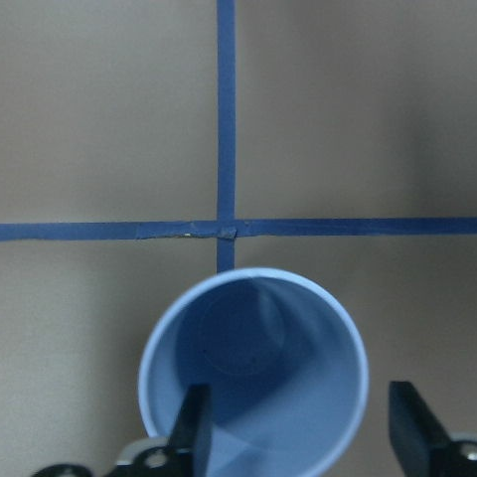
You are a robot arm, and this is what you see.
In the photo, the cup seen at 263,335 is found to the left of the gripper.
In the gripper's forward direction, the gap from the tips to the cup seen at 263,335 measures 13 cm.
